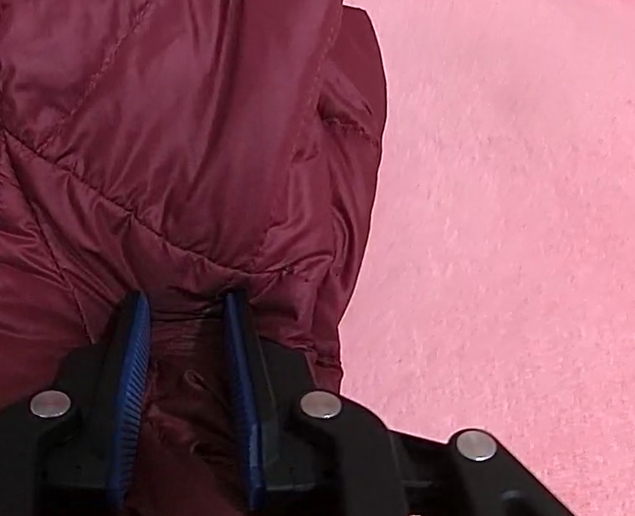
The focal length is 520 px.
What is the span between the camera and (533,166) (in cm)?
19.1

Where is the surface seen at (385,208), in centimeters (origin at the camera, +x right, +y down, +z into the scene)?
(2.3, -1.6, 17.6)

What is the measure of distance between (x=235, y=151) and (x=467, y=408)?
9.8cm

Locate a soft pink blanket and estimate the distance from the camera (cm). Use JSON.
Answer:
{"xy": [565, 218], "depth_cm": 18.1}

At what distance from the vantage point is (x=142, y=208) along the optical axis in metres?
0.108

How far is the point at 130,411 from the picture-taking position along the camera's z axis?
0.084 metres

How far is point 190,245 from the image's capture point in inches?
4.39

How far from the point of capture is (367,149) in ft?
0.444

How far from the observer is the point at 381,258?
0.167 m

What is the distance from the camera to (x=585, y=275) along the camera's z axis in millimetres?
170

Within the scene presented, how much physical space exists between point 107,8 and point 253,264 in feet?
0.229

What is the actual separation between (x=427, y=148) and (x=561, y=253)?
6.5 centimetres

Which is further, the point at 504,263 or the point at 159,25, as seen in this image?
the point at 504,263

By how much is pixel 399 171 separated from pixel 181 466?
126 mm

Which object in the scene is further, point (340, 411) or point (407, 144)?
point (407, 144)

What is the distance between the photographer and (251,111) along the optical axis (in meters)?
0.107

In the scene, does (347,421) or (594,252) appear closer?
(347,421)

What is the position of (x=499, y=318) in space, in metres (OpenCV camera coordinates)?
(0.059, 0.021, 0.159)
